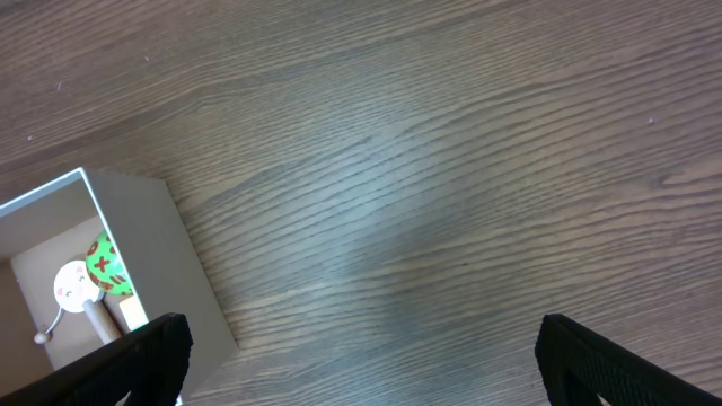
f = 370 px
The green ball left of the gripper? (Y/N)
Answer: Y
How far forward must the end effector still travel before its fingertips come level with the green ball?
Answer: approx. 17.4 cm
